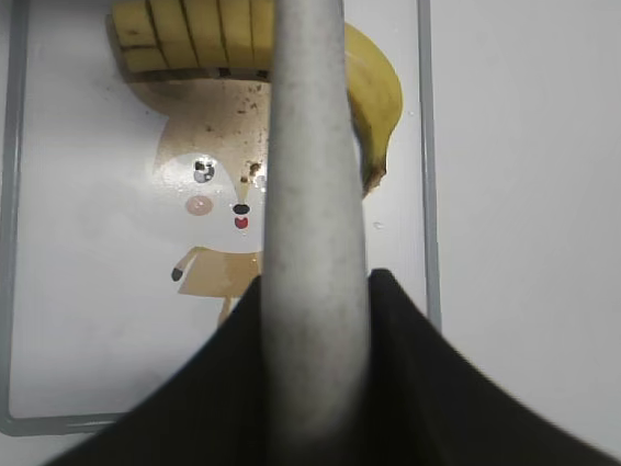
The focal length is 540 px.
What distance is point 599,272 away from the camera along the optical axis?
31.7 cm

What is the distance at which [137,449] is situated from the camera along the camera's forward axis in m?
0.06

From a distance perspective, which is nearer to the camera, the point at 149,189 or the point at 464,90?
the point at 149,189

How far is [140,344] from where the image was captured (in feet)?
0.91

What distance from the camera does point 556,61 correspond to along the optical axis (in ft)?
1.04

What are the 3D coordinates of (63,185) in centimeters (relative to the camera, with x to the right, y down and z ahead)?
(-12.3, -2.4, 27.5)

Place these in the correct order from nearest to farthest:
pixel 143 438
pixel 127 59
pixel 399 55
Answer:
pixel 143 438 < pixel 127 59 < pixel 399 55

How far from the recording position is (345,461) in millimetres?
87

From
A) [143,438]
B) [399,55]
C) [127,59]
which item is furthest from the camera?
[399,55]

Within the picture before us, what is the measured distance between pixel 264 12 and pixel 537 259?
20.5cm

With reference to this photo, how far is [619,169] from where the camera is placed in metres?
0.32

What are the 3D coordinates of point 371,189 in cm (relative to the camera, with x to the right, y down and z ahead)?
(3.3, -2.4, 28.9)

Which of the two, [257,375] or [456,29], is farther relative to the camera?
[456,29]

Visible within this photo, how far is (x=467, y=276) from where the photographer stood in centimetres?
30.6

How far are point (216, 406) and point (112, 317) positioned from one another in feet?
0.72

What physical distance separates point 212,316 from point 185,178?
7.3cm

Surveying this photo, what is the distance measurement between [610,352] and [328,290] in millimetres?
293

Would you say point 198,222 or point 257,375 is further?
point 198,222

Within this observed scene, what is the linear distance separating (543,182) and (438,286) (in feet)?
0.30

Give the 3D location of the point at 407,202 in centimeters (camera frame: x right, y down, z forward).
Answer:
(5.4, -1.7, 29.9)

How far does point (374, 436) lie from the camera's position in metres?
0.10

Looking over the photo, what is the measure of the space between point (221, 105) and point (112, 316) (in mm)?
121

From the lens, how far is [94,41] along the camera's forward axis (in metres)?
0.28
